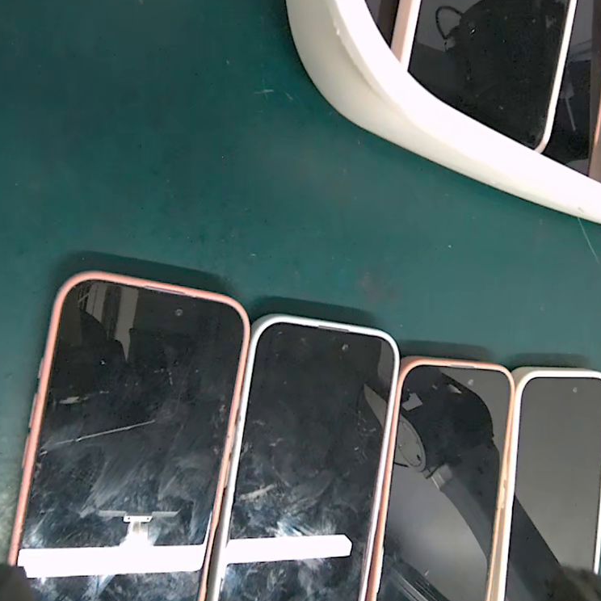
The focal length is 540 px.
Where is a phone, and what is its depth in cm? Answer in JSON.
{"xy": [130, 442], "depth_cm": 20.6}
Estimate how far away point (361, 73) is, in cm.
17.2
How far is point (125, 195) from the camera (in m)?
0.207
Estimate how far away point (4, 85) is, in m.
0.188
